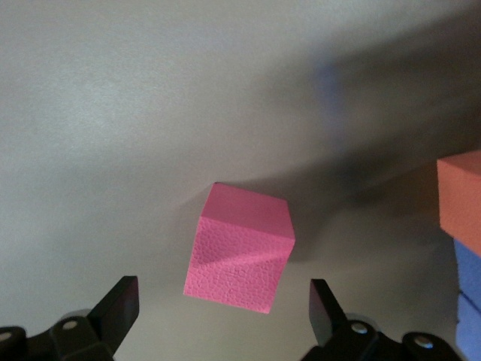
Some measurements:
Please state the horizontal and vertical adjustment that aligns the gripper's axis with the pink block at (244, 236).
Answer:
To line the gripper up with the pink block at (244, 236) in its own frame, it should move 1 cm right and 3 cm up.
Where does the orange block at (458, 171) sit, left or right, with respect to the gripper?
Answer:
Right, as far as I can tell.
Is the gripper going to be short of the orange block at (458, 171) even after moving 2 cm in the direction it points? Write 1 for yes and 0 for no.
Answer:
1
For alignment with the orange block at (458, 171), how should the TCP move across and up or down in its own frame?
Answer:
The sideways and vertical offset from the gripper's axis to the orange block at (458, 171) is 16 cm right and 7 cm up.
